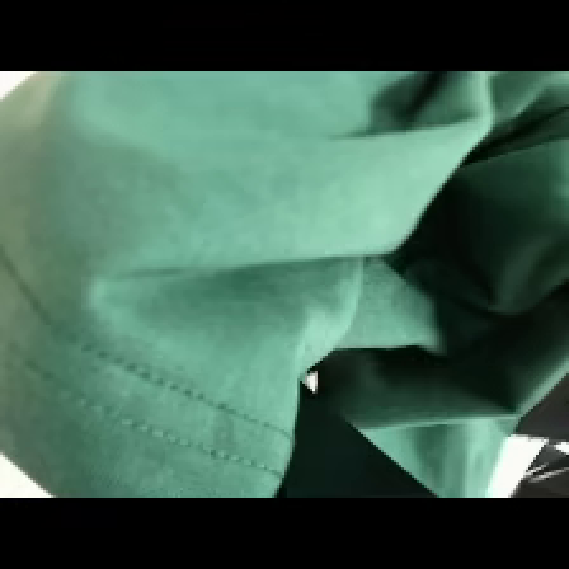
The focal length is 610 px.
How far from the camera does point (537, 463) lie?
64.6cm
